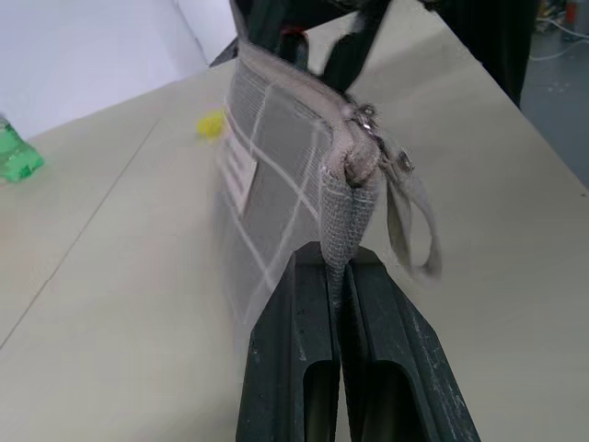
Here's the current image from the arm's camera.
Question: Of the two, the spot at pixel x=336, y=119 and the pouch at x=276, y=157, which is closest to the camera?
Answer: The spot at pixel x=336, y=119

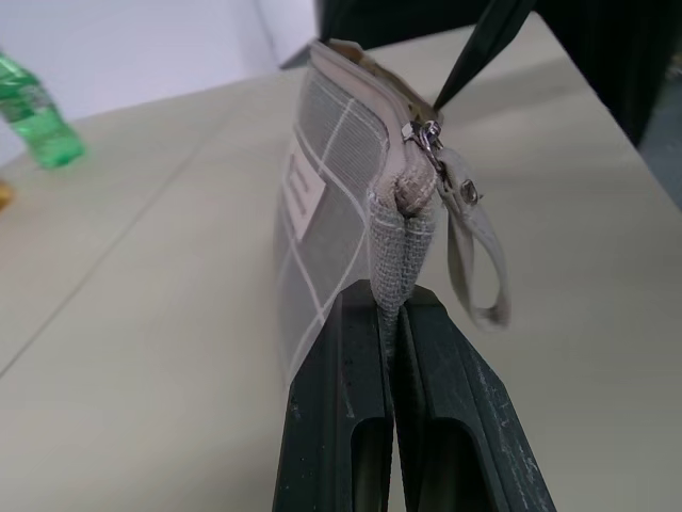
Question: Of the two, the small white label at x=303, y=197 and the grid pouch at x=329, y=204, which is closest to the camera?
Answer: The grid pouch

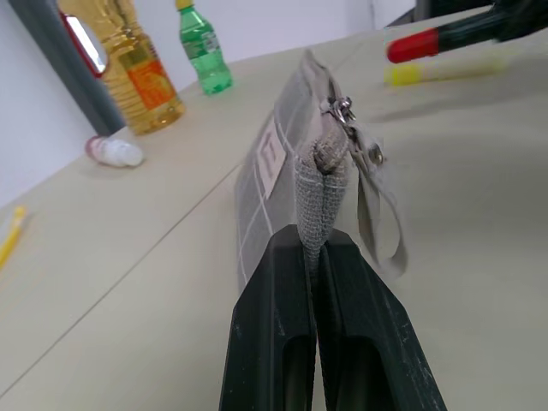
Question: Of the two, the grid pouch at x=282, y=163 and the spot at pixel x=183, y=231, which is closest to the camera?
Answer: The grid pouch at x=282, y=163

